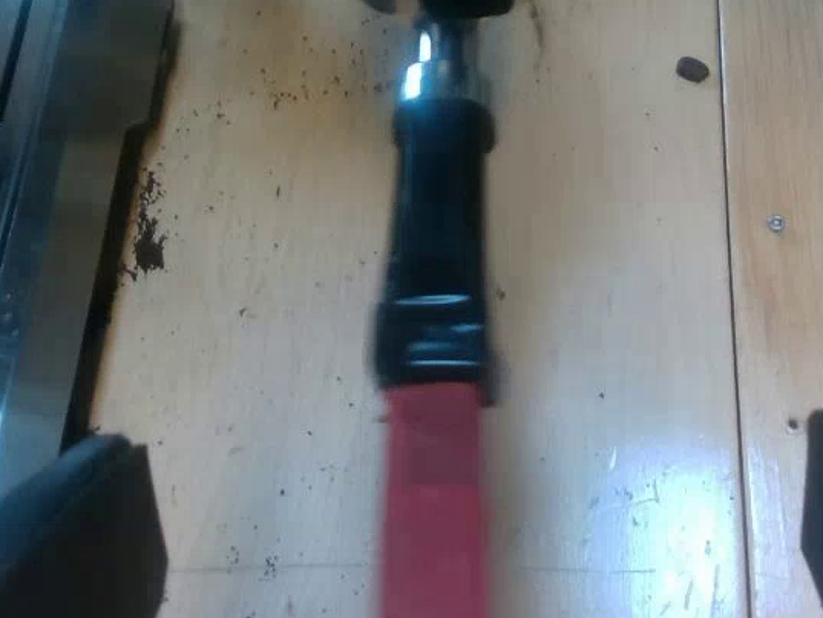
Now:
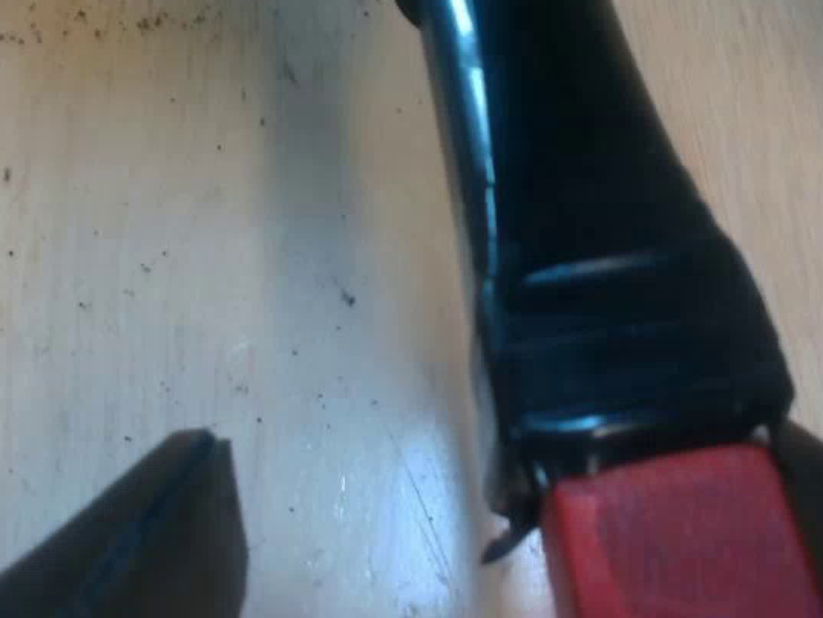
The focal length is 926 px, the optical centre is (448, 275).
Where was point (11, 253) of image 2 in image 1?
[276, 246]
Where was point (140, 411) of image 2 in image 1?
[348, 361]
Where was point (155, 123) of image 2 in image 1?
[378, 158]
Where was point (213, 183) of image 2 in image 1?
hidden
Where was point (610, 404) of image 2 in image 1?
moved
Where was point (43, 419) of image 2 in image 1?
[286, 359]
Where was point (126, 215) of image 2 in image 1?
[352, 223]
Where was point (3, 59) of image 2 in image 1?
[282, 109]
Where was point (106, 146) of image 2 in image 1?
[344, 174]
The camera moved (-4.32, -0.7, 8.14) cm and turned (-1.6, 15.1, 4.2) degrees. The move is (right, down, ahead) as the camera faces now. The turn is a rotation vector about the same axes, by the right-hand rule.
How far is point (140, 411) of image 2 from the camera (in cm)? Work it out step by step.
Same point in image 1: (348, 361)
Lens distortion: small
Corrected for the turn = (348, 361) rotated by (1.6, -15.1, -4.2) degrees = (95, 357)
Shift in y = 357 − 411 = -54 px
Pixels from centre = 357 − 275 = 82 px
Depth = (focal length × move down − pixels from centre × move ahead) / shift = (926 × (-0.7) − 82 × 8.14) / (-54) = (-648.2 − 667.48) / (-54) = -1315.68 / (-54) = 24.4 cm
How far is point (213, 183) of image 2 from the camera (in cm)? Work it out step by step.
Same point in image 1: hidden, so can't triangulate
Depth by eye ≈ 26.9 cm
